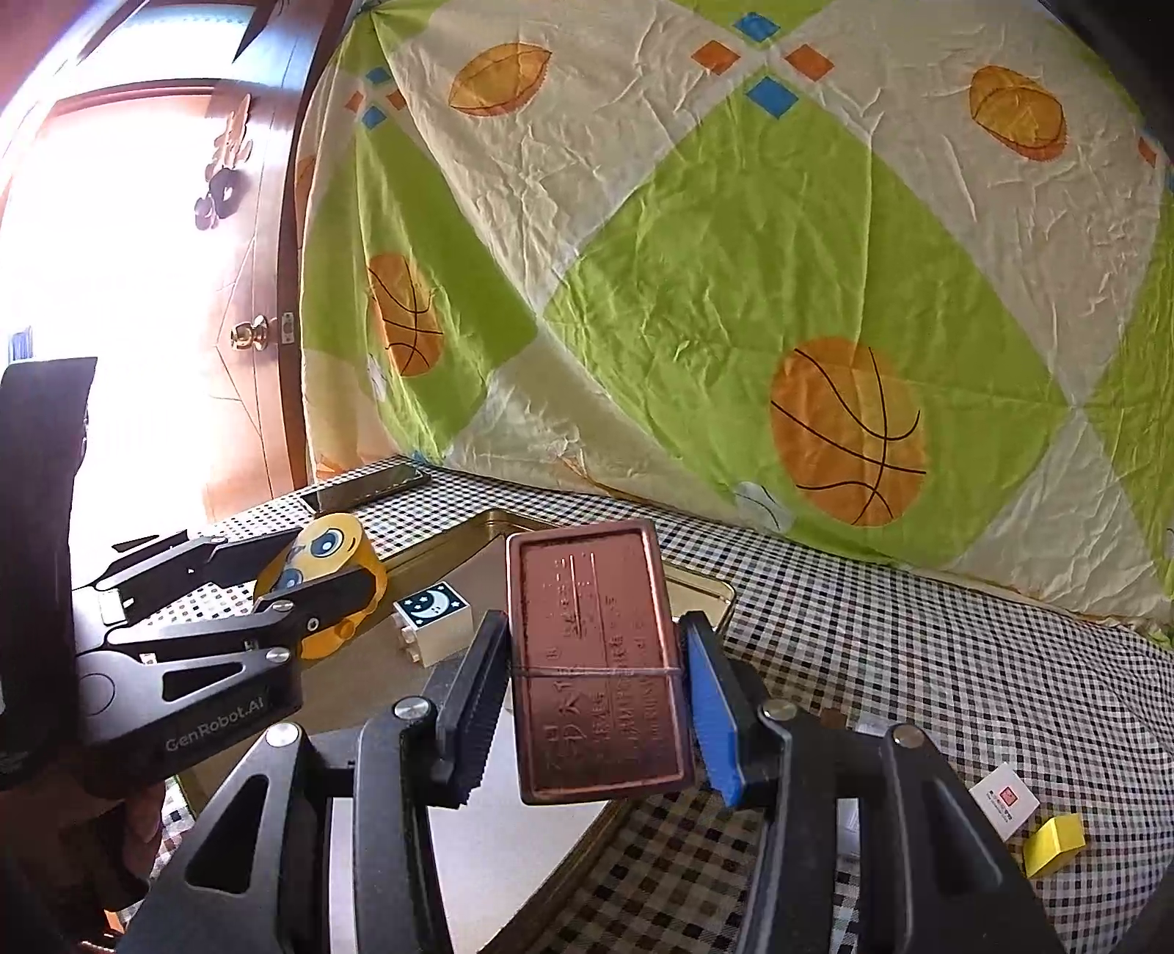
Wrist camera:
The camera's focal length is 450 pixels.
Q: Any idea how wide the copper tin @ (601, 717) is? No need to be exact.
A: Maybe 4 centimeters.
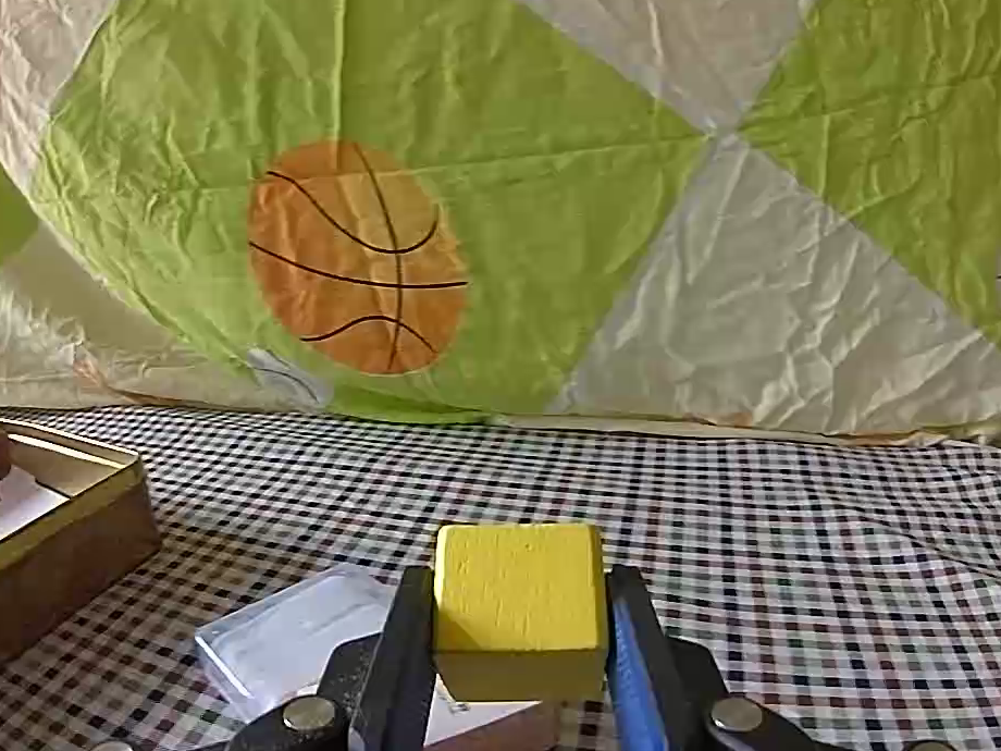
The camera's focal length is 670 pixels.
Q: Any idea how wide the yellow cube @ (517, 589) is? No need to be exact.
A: Maybe 3 centimeters.
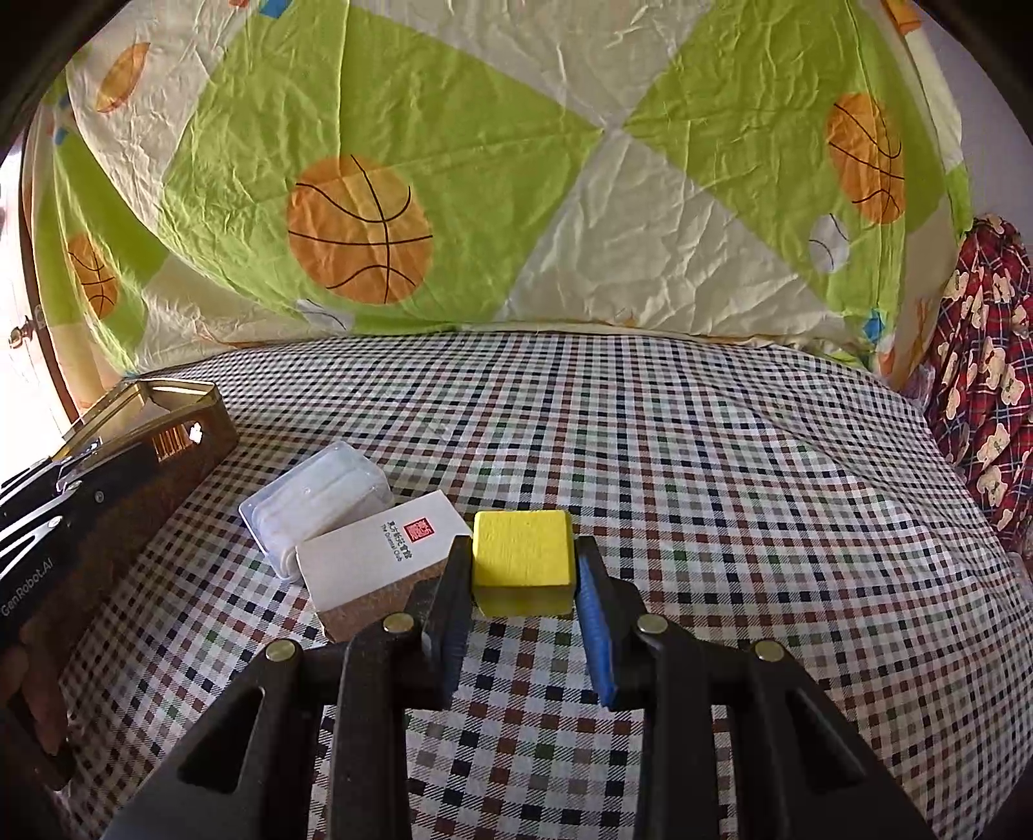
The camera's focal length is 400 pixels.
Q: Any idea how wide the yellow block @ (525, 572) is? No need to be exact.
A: Maybe 3 centimeters.
